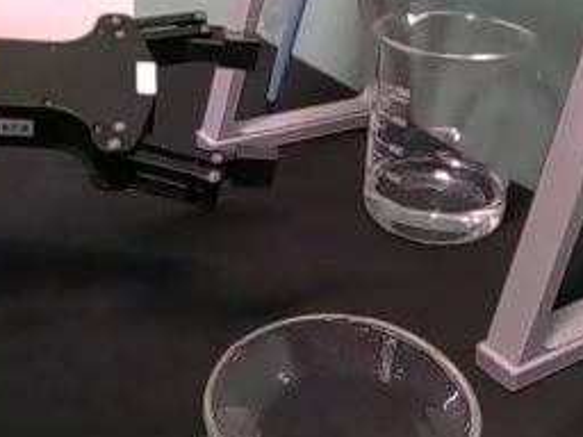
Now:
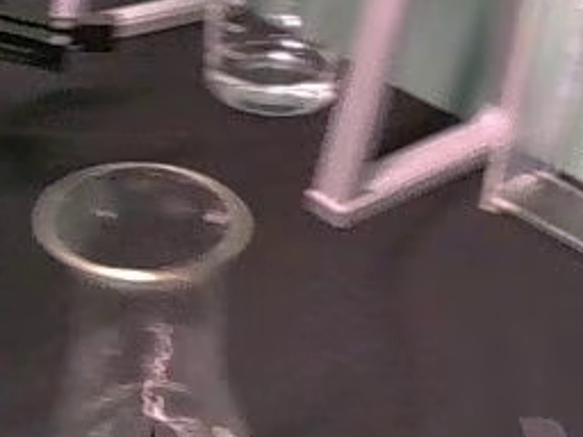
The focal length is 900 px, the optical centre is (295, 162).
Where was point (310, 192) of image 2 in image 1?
[483, 347]
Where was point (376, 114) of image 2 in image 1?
[561, 259]
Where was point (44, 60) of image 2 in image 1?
[197, 196]
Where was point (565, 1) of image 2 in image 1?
out of view
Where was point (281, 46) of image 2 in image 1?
[444, 165]
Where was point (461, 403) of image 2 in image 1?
out of view
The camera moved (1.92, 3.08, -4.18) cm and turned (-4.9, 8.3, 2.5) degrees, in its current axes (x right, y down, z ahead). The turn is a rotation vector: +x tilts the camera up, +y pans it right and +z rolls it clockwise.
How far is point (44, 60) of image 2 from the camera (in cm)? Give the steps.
In image 1: (197, 196)
Lens distortion: small
Corrected for the turn = (197, 196) rotated by (4.9, -8.3, -2.5) degrees = (62, 126)
Parallax in y = 126 - 60 = 66 px
Pixels from centre = 126 - 162 = -36 px
Depth = (focal length * move down - pixels from centre * move ahead) / parallax = (900 * 3.08 - (-36) * (-4.18)) / 66 = (2772 - 150.48) / 66 = 2621.52 / 66 = 39.7 cm
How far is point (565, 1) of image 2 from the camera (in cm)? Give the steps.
In image 1: out of view, so can't triangulate
Depth by eye ≈ 44.6 cm
